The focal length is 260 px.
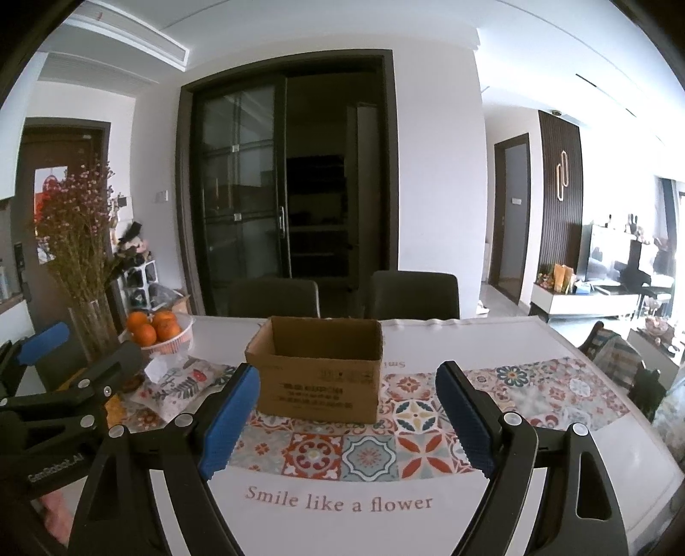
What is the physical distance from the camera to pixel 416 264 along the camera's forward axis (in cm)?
164.8

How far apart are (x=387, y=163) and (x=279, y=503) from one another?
5.572ft

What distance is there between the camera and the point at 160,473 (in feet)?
0.946

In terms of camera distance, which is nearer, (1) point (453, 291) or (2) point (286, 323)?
(2) point (286, 323)

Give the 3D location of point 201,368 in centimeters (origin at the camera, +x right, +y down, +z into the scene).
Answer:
(-33.2, 17.0, 52.2)

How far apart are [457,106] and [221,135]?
5.389ft

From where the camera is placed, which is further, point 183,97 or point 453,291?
point 183,97

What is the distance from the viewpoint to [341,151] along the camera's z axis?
5.422 feet

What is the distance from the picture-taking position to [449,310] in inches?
39.16

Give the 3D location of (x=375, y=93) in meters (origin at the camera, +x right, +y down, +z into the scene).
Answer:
(0.203, -1.408, 1.446)

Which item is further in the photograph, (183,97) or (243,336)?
(183,97)

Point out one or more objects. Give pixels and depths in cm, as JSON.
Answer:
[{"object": "patterned table runner", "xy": [385, 431], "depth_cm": 43.0}, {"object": "floral pouch", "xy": [179, 380], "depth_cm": 46.0}, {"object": "open-topped cardboard box", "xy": [319, 376], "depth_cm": 41.7}]

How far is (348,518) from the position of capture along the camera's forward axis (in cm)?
26.8

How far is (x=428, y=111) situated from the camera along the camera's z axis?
1.301 meters

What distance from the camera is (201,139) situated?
1.511m

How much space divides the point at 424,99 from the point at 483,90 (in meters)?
1.486

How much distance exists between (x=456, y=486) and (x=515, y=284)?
134.94 inches

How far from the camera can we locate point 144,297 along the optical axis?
1.614 meters
